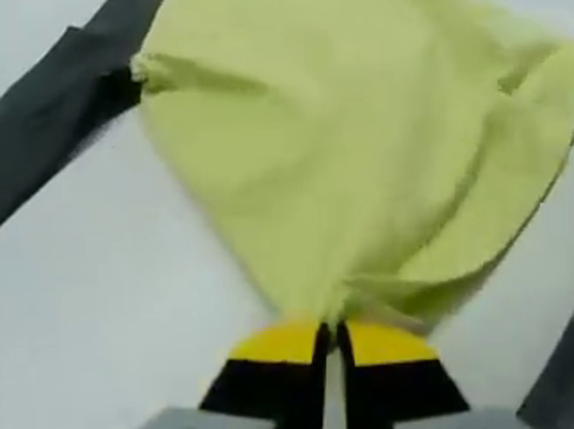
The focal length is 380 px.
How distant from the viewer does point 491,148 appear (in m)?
0.201

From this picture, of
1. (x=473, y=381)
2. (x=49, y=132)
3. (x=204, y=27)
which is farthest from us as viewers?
(x=204, y=27)

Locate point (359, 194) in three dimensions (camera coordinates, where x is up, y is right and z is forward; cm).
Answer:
(0.9, 3.3, 17.1)

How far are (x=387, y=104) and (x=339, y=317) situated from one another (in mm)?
130

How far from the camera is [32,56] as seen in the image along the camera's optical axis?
0.275 metres

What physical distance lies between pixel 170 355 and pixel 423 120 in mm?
181

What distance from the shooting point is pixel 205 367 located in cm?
15.3

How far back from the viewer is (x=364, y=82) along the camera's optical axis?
22.3 centimetres

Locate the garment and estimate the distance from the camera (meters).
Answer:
[348, 104], 0.210 meters

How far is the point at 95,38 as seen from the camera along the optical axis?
0.269 m

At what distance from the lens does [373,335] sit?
0.350 ft

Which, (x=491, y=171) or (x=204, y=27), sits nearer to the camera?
(x=491, y=171)

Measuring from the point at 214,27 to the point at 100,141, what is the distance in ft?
0.428

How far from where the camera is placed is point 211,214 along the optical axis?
0.190 m

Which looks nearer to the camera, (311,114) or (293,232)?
(293,232)

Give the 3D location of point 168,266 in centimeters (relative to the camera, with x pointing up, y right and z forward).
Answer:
(-2.6, -5.8, 17.7)

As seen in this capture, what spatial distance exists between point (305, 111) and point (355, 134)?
0.111 ft

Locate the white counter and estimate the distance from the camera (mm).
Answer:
(45,335), 157 mm

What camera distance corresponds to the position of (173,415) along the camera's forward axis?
7.0cm
